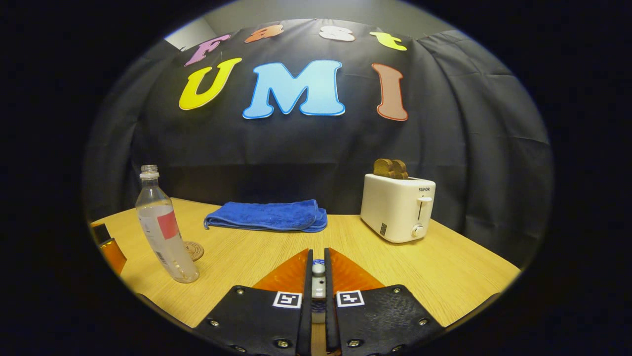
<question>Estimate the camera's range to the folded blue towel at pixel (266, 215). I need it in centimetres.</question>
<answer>Approximately 41.5cm.</answer>
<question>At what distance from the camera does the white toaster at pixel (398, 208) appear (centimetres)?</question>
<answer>30.1cm.</answer>
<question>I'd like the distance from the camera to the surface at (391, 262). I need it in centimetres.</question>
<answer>Somewhere near 24.4cm.</answer>
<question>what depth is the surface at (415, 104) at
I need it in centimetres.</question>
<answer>I'd estimate 50.2cm.</answer>
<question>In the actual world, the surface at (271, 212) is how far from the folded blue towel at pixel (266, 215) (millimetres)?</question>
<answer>Approximately 32mm.</answer>
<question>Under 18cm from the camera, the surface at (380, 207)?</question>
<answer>no</answer>
